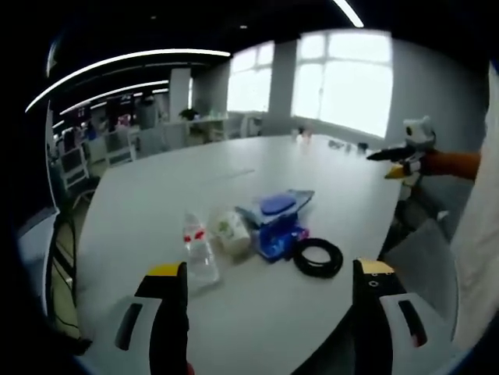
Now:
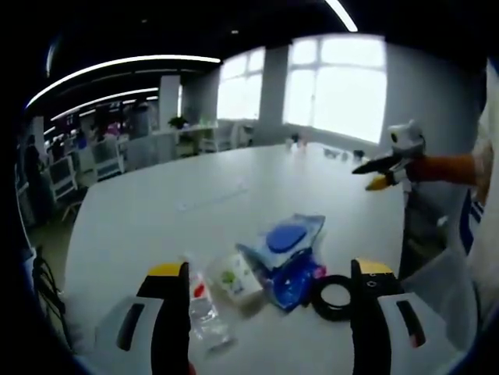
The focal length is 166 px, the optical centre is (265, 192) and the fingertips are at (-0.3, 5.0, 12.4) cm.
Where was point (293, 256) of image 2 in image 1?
[280, 217]
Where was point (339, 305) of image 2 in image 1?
[319, 262]
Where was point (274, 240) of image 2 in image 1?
[266, 205]
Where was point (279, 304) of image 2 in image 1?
[263, 254]
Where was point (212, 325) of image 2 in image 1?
[206, 265]
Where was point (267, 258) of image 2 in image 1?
[258, 217]
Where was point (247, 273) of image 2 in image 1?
[239, 224]
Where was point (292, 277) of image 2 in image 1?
[278, 235]
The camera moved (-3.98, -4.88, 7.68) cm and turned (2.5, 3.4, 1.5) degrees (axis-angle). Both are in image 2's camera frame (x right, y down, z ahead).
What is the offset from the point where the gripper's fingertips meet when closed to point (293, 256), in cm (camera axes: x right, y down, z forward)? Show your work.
Match in image 1: (280, 217)
Lens distortion: too large to triangulate
Estimated depth ≈ 29.8 cm
Right of the camera ≈ 5.4 cm
Down from the camera ≈ 12.2 cm
From the fingertips = (right, down, depth) - fingertips = (5.4, 12.2, 29.8) - (-0.3, 5.0, 12.4) = (5.7, 7.2, 17.4) cm
Between the fingers? no
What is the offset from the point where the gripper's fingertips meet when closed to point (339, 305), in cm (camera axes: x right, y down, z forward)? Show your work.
Match in image 1: (319, 262)
Lens distortion: too large to triangulate
Estimated depth ≈ 23.1 cm
Right of the camera ≈ 13.7 cm
Down from the camera ≈ 20.6 cm
From the fingertips = (right, down, depth) - fingertips = (13.7, 20.6, 23.1) - (-0.3, 5.0, 12.4) = (14.0, 15.6, 10.7) cm
Between the fingers? no
